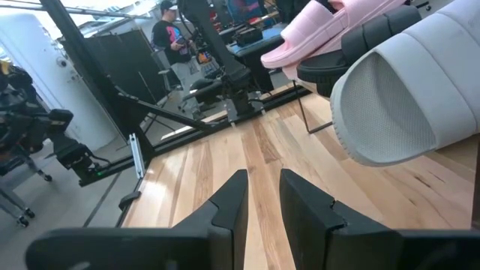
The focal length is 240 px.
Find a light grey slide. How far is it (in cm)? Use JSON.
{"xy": [406, 98], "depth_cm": 19.5}
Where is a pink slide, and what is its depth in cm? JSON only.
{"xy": [317, 26], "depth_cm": 38.5}
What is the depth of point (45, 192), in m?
3.47
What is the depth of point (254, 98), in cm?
81.9
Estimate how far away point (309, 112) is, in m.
0.68
